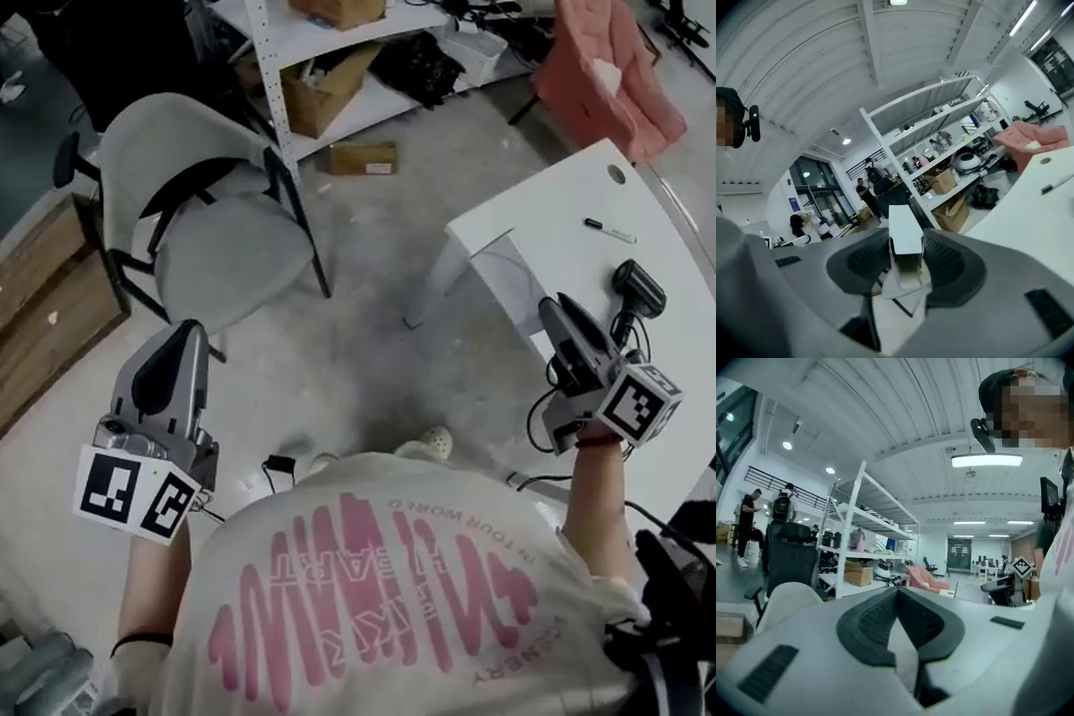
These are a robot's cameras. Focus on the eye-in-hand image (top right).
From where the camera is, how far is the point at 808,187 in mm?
3634

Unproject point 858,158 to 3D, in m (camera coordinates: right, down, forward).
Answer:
(-2.490, -1.380, 6.916)

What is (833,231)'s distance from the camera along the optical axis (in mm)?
3031

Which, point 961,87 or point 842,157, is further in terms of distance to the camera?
point 842,157

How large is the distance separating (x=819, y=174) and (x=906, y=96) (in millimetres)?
5585

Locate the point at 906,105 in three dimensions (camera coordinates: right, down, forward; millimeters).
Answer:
(134, -960, 1192)

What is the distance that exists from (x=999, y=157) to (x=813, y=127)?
285.3 cm

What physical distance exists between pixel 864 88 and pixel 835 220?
15.534 feet

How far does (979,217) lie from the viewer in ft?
3.13

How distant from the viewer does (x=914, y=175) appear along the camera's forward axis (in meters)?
0.99

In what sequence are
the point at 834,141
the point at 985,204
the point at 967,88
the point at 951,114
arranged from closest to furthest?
1. the point at 985,204
2. the point at 951,114
3. the point at 967,88
4. the point at 834,141

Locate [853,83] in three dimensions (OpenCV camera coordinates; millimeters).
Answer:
(-740, -1592, 1355)

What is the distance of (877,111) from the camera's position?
1.05 metres

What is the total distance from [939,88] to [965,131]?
9.524 ft

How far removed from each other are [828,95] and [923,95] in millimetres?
1510

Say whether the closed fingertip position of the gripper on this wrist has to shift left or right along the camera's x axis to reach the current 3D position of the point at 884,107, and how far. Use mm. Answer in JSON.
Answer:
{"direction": "left", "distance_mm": 138}

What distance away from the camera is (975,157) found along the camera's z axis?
1.02m

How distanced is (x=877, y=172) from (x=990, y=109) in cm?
237.9

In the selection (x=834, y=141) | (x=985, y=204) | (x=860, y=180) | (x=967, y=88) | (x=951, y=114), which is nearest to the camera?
(x=985, y=204)

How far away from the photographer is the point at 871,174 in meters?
2.29

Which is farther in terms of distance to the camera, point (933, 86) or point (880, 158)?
point (880, 158)

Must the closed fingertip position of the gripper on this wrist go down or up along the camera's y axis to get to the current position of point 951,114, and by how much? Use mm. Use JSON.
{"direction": "up", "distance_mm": 890}

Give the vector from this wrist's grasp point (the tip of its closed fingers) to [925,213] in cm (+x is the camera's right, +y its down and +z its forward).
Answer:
(29.5, 28.3, 86.3)

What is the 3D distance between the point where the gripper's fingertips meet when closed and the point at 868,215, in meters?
5.83

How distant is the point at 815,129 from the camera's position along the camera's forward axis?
153.5 centimetres

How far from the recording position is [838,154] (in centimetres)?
638.7

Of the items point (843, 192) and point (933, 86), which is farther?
point (843, 192)
